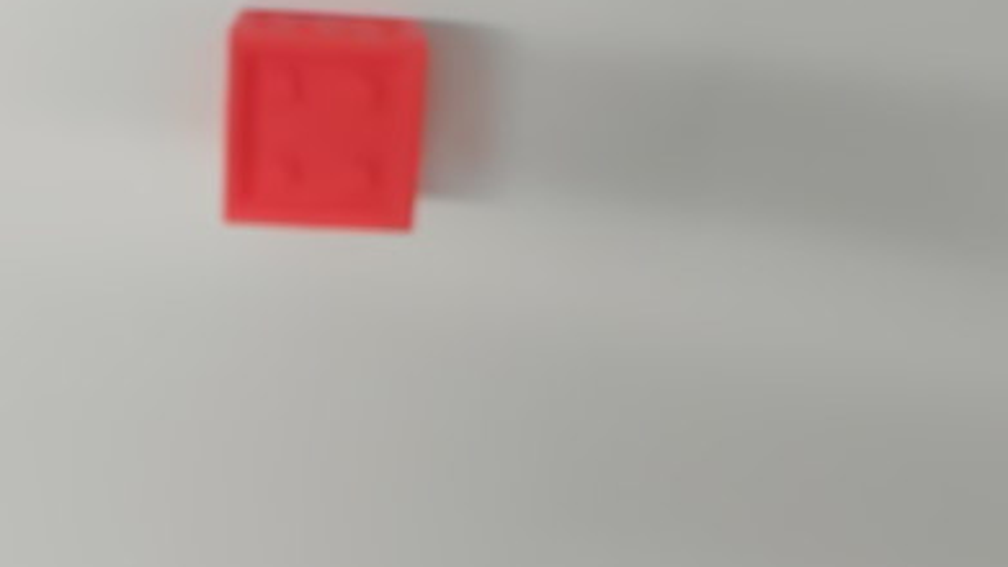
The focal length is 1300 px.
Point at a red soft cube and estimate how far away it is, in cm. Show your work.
Location: (323, 88)
Edge pixels: (230, 115), (421, 126)
Size in pixels = sqrt((421 - 230)^2 + (126 - 115)^2) = 191 px
Actual size ≈ 5.2 cm
Depth = focal length * actual size / size in pixels = 1300 * 5.2 / 191 = 35.4 cm
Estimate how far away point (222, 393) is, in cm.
42.9
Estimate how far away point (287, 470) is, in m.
0.437
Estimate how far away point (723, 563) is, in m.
0.446
